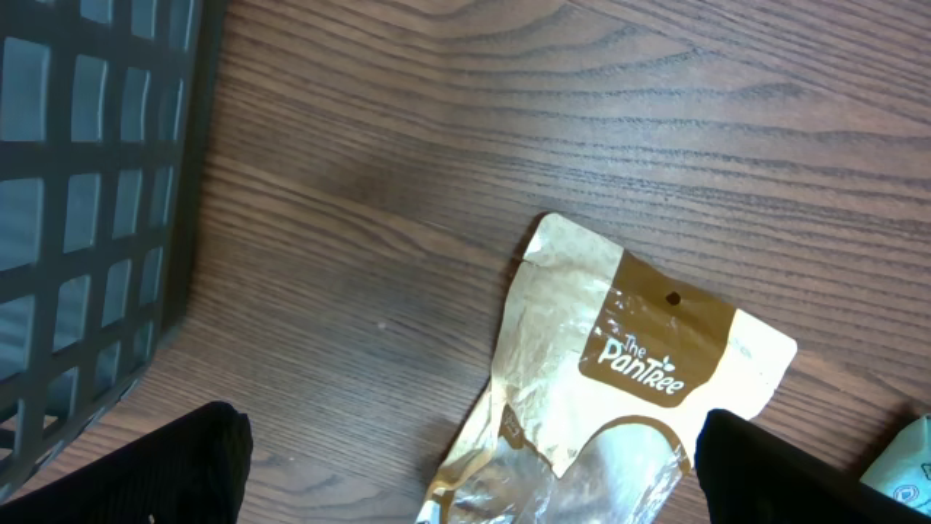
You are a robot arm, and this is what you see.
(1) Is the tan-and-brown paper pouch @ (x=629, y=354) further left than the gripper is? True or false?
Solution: False.
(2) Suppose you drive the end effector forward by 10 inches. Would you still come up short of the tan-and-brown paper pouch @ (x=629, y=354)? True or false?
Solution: False.
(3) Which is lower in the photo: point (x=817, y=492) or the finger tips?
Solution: Point (x=817, y=492).
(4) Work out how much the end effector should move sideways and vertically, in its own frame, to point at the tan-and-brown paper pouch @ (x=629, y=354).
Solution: 3.1 inches to the right, 2.6 inches down.
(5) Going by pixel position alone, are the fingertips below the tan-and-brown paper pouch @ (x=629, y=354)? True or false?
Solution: True.
